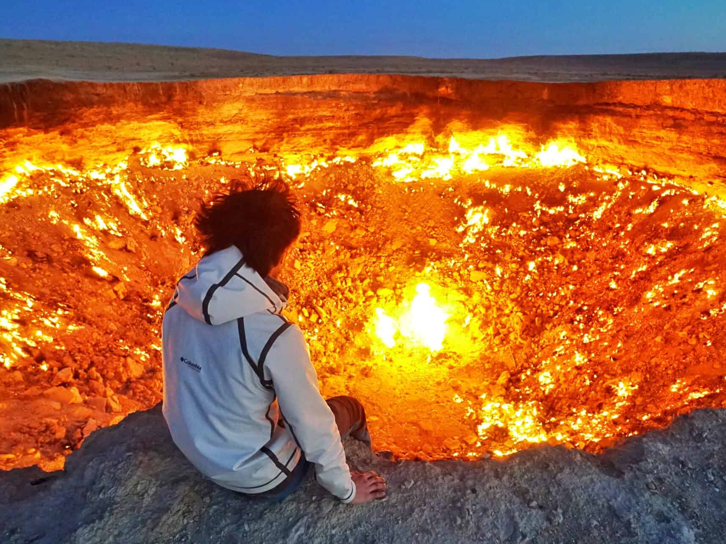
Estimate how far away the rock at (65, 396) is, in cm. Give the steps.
Edge pixels: (43, 394), (81, 397)
True span ≈ 36.5 cm
Span in pixels = √((81 - 43)² + (397 - 394)²) = 38 px
Focal length ≈ 520 px
Depth = focal length × true span / span in pixels = 520 × 36.5 / 38 = 499.5 cm
